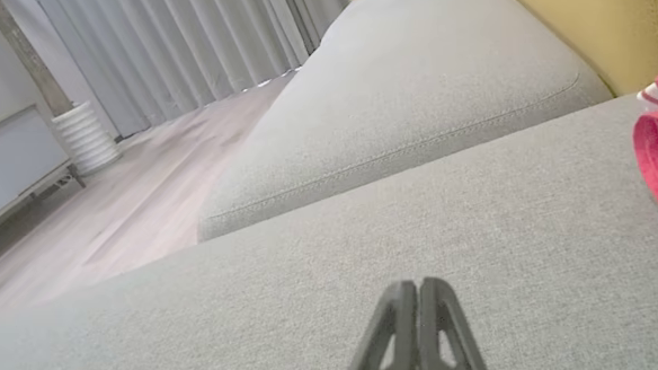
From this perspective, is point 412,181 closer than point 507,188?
No

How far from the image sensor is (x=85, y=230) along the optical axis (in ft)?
7.849

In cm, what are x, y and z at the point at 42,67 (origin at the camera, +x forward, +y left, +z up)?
(348.0, 160.0, 64.9)

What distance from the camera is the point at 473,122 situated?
24.69 inches

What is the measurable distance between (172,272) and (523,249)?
31.6 centimetres

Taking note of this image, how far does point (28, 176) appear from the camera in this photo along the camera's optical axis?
2.925 m

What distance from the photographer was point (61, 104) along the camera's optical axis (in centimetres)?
354.6

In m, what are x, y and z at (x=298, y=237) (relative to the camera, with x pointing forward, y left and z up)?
(0.424, 0.023, -0.040)

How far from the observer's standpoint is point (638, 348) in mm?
191

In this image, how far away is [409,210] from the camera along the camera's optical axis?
377 mm

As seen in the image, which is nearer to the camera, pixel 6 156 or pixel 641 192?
pixel 641 192

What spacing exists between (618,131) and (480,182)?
97 mm

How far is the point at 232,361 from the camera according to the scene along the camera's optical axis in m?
0.306

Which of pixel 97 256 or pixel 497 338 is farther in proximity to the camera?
pixel 97 256

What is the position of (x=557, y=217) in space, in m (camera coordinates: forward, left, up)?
(0.285, -0.122, -0.016)

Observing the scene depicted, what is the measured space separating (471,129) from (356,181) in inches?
5.85

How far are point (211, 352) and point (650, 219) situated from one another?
24.9cm

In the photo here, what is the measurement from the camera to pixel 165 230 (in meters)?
1.930

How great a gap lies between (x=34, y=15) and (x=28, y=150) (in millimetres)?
1347

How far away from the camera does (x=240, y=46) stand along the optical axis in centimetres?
395.3

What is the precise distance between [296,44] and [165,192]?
1781 mm

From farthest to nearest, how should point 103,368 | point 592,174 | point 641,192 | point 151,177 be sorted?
1. point 151,177
2. point 103,368
3. point 592,174
4. point 641,192

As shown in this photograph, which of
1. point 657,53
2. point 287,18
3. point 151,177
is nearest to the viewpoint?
point 657,53
